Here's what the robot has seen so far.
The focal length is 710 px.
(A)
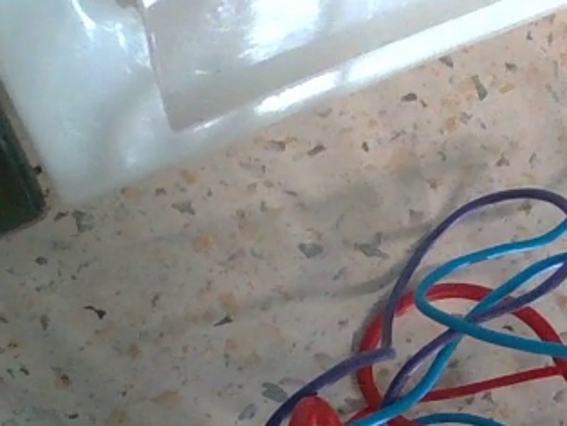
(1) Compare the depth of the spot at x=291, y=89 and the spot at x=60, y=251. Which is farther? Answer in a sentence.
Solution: Between the spot at x=291, y=89 and the spot at x=60, y=251, the object deeper in the scene is the spot at x=60, y=251.
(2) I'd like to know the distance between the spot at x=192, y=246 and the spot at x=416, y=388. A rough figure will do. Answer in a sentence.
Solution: The vector from the spot at x=192, y=246 to the spot at x=416, y=388 has a length of 2in.
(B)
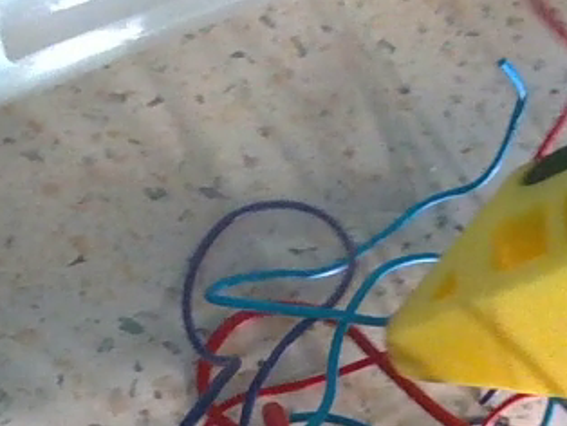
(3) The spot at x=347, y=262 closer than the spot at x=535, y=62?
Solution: yes
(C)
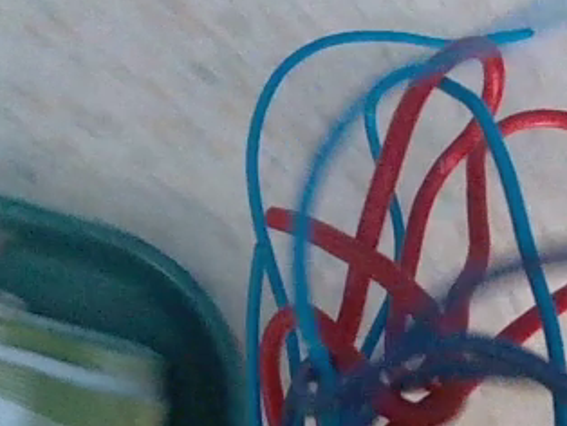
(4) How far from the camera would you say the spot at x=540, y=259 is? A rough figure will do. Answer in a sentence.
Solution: Along the camera's viewing axis, the spot at x=540, y=259 is 5in out.
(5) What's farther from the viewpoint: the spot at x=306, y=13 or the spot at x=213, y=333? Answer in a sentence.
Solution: Depth comparison of the spot at x=306, y=13 and the spot at x=213, y=333: the farther is the spot at x=306, y=13.
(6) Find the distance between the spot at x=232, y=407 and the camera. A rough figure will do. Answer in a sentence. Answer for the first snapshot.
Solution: From where the picture was taken, the spot at x=232, y=407 is about 5in away.
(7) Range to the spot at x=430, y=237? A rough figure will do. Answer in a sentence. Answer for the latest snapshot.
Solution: The camera sees the spot at x=430, y=237 at a depth of 5in.
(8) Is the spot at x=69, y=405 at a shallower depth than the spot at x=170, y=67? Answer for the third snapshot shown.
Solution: yes
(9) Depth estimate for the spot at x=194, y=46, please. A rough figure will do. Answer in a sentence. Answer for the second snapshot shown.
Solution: Relative to the camera, the spot at x=194, y=46 sits at a depth of 6in.
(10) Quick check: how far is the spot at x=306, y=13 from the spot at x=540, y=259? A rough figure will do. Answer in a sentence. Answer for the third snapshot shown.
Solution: The estimated distance from the spot at x=540, y=259 to the spot at x=306, y=13 is 3in.
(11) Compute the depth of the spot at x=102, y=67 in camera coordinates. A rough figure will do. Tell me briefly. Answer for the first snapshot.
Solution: The spot at x=102, y=67 lies at roughly 3in from the camera.
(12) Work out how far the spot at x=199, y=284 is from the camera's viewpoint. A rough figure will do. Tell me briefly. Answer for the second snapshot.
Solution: The depth of the spot at x=199, y=284 is 6in.
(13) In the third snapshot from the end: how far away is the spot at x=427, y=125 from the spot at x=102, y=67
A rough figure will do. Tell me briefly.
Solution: Straight-line distance, the spot at x=102, y=67 to the spot at x=427, y=125: 3in.
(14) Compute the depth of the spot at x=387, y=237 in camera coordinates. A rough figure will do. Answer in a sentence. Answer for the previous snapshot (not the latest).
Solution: The distance between the lens and the spot at x=387, y=237 is 6in.
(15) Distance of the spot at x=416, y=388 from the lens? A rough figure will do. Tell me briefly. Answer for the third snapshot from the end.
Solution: The spot at x=416, y=388 sits 5in from the camera.
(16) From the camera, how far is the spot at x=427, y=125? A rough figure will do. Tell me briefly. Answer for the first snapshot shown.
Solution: The spot at x=427, y=125 appears at a camera distance of 5in.
